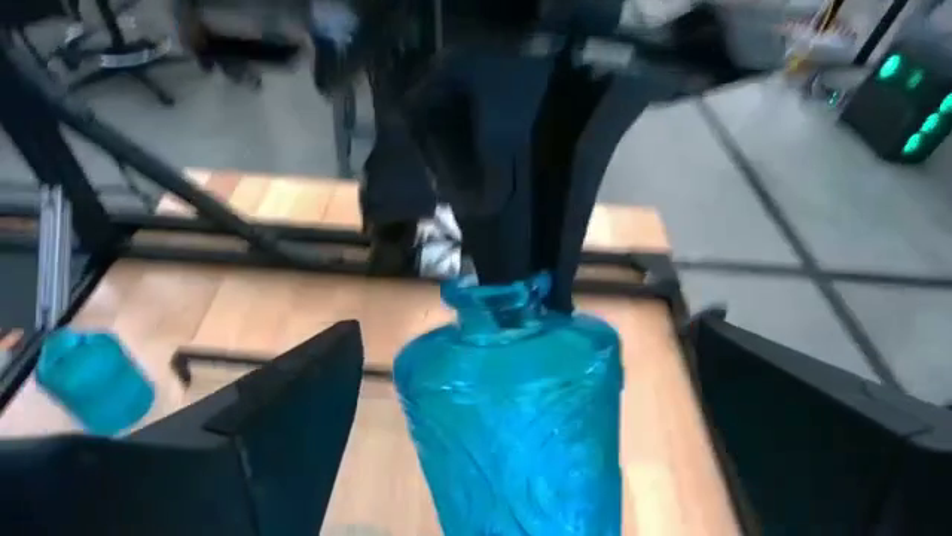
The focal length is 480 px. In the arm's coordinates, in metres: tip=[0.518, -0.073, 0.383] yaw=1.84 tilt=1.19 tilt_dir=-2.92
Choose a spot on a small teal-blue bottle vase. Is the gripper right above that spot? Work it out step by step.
Small teal-blue bottle vase: at (507, 378)
Spot straight below the gripper: (510, 384)
Offset right in the image ≈ 0.000 m
Offset up in the image ≈ 0.002 m
Image right, in the arm's axes = (cos(yaw), sin(yaw)) = (cos(1.84), sin(1.84)) = (-0.266, 0.964)
Image up, in the arm's axes = (-sin(yaw), cos(yaw)) = (-0.964, -0.266)
Move = offset right * image right + offset up * image up = 0.000 * (-0.266, 0.964) + 0.002 * (-0.964, -0.266) = (-0.002, -0.001) m
Target = tip + move = (0.518, -0.073) + (-0.002, -0.001) = (0.516, -0.074) m
Length of the move = sqrt((-0.002)^2 + (-0.001)^2) = 0.002 m
Lined up (within 0.02 m)? 0.002 < 0.02, so yes
